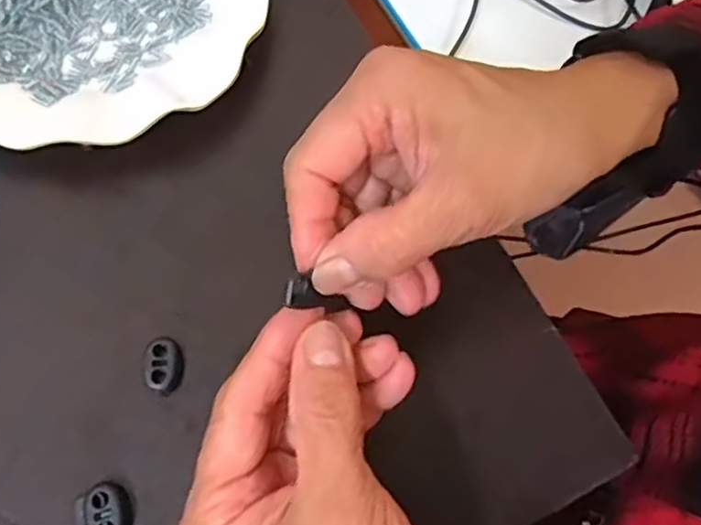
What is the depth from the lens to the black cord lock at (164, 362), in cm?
27.4
